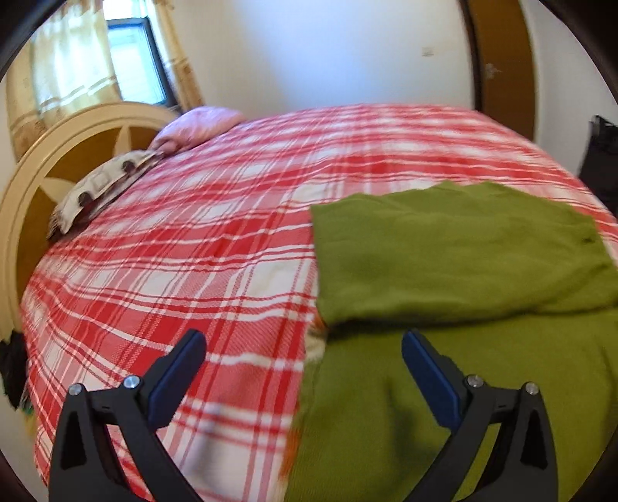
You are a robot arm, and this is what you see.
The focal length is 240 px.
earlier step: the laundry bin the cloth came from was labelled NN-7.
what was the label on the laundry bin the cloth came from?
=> it was NN-7
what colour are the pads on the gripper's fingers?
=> the gripper pads are dark blue.
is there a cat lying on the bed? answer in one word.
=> no
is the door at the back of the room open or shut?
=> the door looks shut.
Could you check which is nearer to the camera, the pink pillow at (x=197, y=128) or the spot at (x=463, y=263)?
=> the spot at (x=463, y=263)
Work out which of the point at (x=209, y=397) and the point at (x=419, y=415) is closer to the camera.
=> the point at (x=419, y=415)
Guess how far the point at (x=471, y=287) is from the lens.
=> approximately 14.1 cm
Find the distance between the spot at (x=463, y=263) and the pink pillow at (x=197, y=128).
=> approximately 126.5 cm
